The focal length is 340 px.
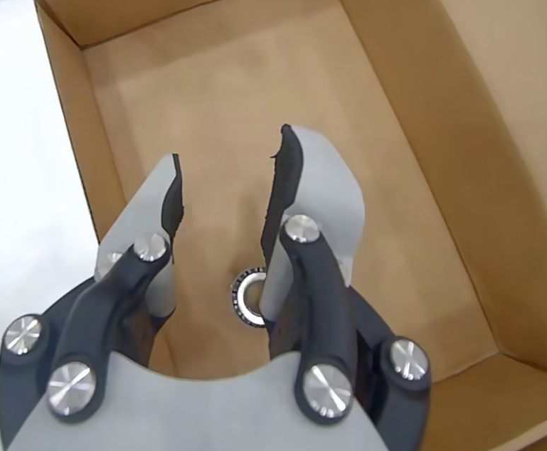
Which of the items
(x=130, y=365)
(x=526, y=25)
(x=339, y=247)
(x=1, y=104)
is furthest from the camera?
(x=1, y=104)

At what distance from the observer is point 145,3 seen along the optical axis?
19.7 cm

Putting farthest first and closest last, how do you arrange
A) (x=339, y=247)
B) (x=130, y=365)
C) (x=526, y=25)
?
1. (x=526, y=25)
2. (x=339, y=247)
3. (x=130, y=365)

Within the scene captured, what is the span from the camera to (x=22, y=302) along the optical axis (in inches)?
8.63

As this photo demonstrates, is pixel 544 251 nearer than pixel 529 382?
Yes

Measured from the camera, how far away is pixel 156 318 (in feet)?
0.309

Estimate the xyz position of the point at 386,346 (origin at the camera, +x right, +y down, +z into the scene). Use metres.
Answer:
(0.022, 0.024, 0.079)

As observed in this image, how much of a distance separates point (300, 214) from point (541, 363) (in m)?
0.203

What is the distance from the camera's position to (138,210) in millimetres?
95

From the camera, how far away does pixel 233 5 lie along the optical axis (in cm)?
22.3

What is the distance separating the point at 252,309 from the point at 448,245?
0.133 m

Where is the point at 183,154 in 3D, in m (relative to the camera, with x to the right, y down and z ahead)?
(-0.063, -0.048, 0.224)

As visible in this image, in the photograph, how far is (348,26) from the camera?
233 mm

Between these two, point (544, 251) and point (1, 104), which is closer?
point (544, 251)

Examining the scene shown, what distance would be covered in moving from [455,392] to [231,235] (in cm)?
16.1

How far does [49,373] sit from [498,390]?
234 millimetres

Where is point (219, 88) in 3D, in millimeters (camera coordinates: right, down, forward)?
(-38, -96, 225)

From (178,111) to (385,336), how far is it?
19.5 cm

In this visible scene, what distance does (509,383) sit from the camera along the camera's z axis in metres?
0.220

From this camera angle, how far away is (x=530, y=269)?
0.200 metres

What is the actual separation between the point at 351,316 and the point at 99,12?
0.760ft

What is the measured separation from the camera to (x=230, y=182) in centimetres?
22.8

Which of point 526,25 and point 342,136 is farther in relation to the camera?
point 342,136
